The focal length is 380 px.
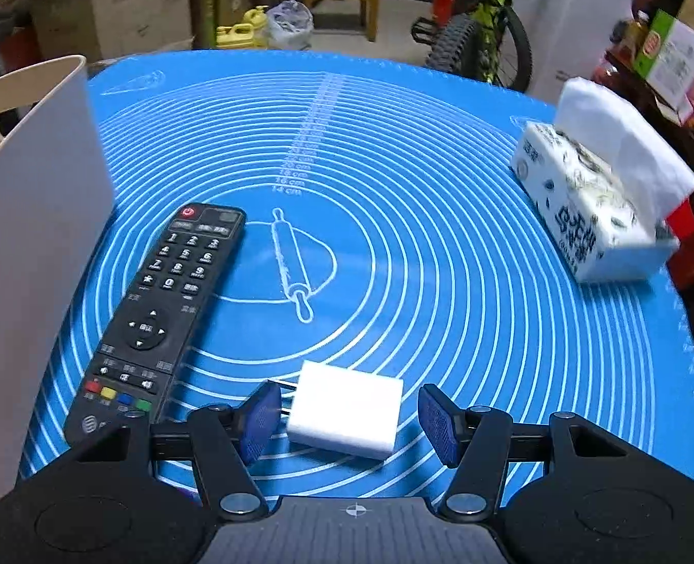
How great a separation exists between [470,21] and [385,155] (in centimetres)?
46.3

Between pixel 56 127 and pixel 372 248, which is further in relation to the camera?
pixel 372 248

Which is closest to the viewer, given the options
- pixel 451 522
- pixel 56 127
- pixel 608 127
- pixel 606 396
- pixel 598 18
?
pixel 451 522

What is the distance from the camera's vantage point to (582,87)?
0.228 m

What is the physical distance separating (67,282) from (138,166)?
13.7 cm

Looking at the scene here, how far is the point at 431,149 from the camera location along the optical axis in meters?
0.317

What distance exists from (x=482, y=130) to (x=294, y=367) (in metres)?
0.300

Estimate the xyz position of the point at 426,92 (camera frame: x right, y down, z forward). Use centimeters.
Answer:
(8.7, -21.2, 38.6)

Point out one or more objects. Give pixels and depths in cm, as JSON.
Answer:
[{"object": "blue mat", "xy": [461, 262], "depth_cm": 24.2}, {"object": "black remote control", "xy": [163, 318], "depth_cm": 17.8}, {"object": "white plug adapter", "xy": [345, 414], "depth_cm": 15.1}, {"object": "tissue pack", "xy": [599, 185], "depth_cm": 22.6}]

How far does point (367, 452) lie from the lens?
5.90 inches

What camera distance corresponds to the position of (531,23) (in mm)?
1141

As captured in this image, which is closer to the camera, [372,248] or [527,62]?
[372,248]

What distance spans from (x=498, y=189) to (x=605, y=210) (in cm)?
9.8

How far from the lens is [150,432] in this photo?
0.259ft

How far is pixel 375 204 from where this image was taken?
0.877ft

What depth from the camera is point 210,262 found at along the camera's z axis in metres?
0.203

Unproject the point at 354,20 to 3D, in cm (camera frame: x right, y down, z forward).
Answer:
(3.7, -156.7, 191.6)

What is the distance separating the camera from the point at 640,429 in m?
0.177
